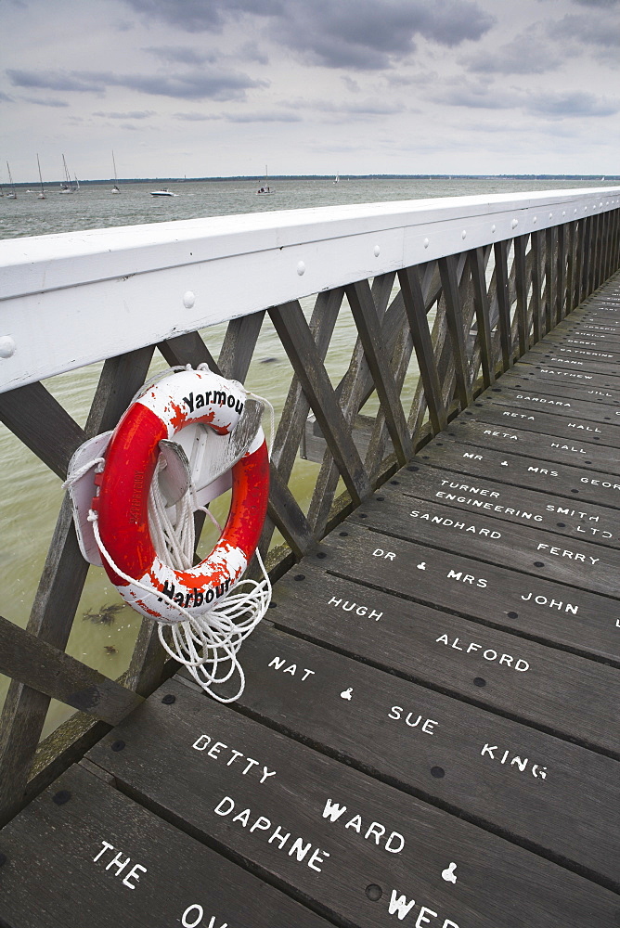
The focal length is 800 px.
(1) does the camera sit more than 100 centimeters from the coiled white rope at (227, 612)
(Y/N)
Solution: Y
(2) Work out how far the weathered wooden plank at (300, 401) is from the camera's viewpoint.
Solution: 301 centimeters
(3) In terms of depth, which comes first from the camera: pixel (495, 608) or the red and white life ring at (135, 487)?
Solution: the red and white life ring at (135, 487)
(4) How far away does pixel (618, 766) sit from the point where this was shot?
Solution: 222 centimeters
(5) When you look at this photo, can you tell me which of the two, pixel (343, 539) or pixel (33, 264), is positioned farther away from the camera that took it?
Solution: pixel (343, 539)
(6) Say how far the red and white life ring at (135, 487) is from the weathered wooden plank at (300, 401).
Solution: 108 centimeters
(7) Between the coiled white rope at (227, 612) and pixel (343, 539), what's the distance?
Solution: 86 centimeters
